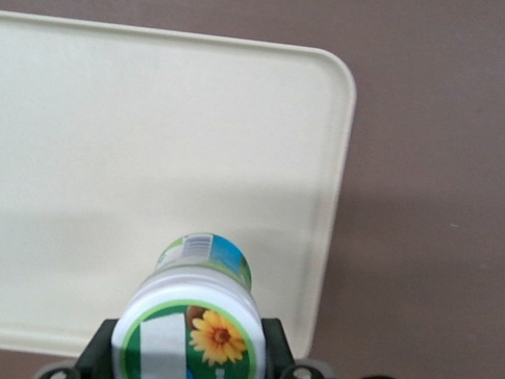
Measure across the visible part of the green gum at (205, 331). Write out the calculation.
True span ≈ 5.0 cm
Opposite edges: (112, 352), (260, 320)
Span in the image = sqrt((260 - 112)^2 + (352 - 320)^2) = 151 px
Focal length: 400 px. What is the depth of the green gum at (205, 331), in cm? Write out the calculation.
Distance from the camera = focal length * true span / span in the image = 400 * 5.0 / 151 = 13.2 cm
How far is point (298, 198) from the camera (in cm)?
32.2
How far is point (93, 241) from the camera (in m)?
0.330
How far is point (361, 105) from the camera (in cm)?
30.8
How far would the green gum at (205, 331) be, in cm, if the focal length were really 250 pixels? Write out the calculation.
Distance from the camera = focal length * true span / span in the image = 250 * 5.0 / 151 = 8.3 cm
